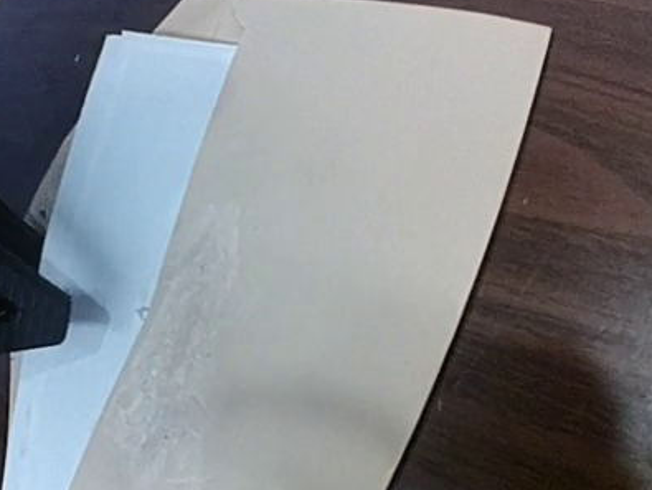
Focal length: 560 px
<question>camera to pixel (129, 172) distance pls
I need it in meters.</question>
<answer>approx. 0.182m</answer>
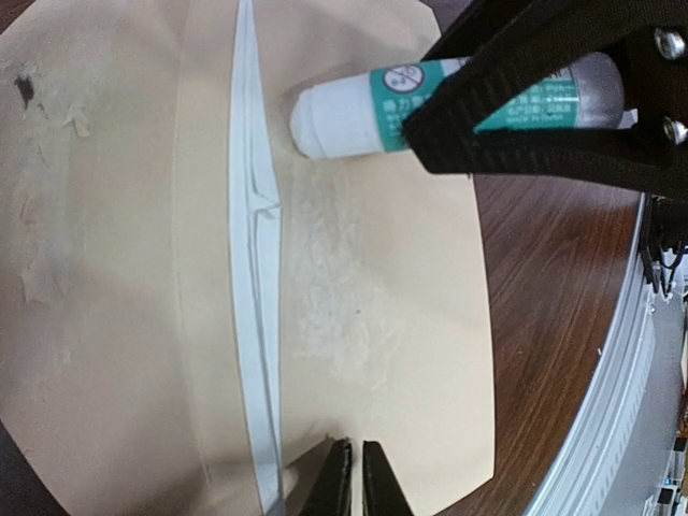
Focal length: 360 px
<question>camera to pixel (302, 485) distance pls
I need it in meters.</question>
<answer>approx. 0.087m</answer>
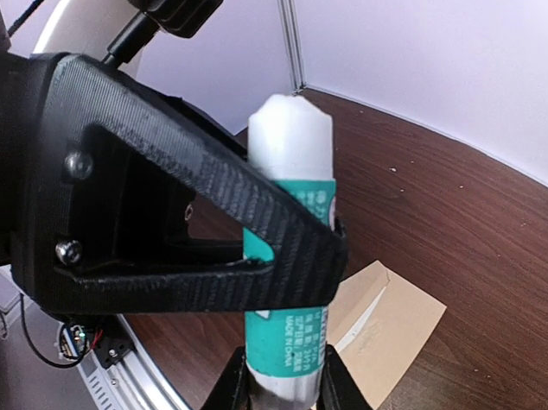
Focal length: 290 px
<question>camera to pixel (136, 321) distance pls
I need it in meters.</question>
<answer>approx. 0.412m</answer>
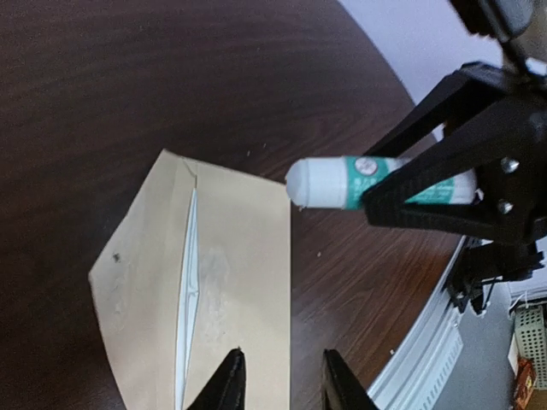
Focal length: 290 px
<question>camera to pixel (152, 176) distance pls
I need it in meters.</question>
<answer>approx. 0.214m</answer>
